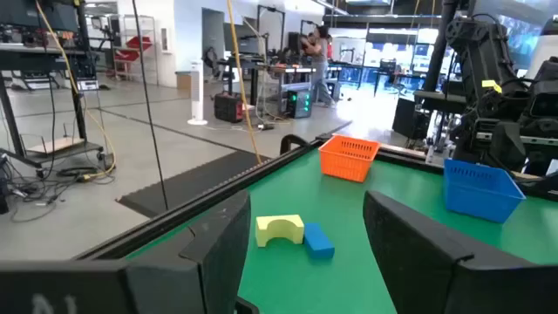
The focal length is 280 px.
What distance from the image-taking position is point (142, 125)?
3.713 meters

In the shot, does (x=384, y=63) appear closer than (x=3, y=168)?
No

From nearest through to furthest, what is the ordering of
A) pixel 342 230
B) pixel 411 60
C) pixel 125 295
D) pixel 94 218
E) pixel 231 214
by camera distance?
pixel 125 295 → pixel 231 214 → pixel 342 230 → pixel 94 218 → pixel 411 60

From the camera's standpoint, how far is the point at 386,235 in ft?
0.287

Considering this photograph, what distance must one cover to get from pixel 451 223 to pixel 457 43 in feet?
1.531

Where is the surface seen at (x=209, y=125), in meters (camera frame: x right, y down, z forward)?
(-1.002, -0.483, 3.948)

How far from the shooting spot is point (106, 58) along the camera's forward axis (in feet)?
16.234

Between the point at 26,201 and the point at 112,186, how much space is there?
502 millimetres

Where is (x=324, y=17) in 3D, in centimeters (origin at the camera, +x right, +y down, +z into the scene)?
(67.5, -222.3, 437.9)

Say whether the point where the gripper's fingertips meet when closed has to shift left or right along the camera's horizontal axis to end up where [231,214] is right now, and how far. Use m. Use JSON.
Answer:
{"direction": "left", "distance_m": 0.025}

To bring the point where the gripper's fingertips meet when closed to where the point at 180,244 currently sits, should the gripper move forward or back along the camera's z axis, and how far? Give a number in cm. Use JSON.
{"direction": "back", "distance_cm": 4.4}

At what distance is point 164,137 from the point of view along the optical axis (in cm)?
329.8

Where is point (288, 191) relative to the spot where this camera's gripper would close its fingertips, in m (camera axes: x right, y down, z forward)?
(0.002, 0.040, 0.421)

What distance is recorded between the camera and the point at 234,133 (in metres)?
3.618

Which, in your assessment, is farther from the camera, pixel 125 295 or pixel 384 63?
pixel 384 63

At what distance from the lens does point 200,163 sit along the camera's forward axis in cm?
262.3

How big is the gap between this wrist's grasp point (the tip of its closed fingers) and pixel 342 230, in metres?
0.334

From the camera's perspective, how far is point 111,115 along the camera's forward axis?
3.884m

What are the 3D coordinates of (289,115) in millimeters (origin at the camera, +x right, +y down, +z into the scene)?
(118, -686, 4402)

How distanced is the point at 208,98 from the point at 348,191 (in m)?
4.719

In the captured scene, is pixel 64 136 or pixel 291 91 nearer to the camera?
pixel 64 136

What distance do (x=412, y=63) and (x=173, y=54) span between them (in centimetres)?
397.8

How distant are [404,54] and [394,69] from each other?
0.790 feet

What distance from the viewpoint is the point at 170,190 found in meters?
2.092

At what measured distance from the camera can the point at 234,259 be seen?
0.273ft

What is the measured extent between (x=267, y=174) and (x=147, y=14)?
5.505 meters

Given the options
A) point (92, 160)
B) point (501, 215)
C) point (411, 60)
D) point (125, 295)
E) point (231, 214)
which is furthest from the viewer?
point (411, 60)
